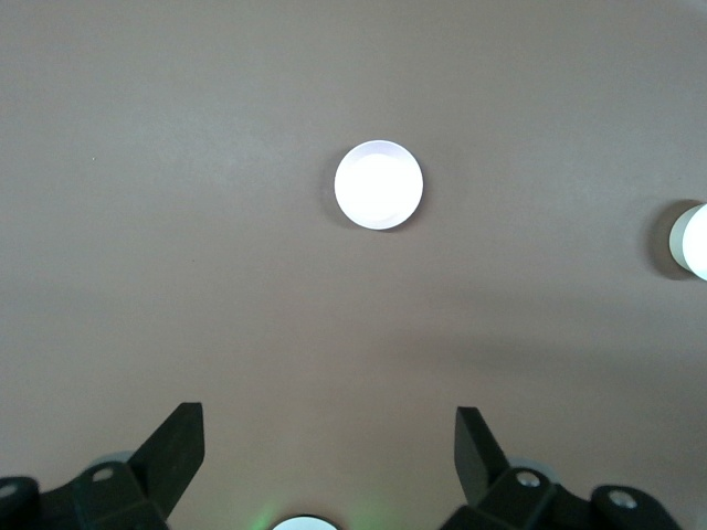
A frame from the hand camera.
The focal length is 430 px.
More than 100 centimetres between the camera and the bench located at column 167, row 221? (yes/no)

No.

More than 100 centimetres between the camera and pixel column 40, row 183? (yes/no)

No.

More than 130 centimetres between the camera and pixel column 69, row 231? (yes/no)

No.

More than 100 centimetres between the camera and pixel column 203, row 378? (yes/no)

No.

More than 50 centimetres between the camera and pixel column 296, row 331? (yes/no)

Yes.

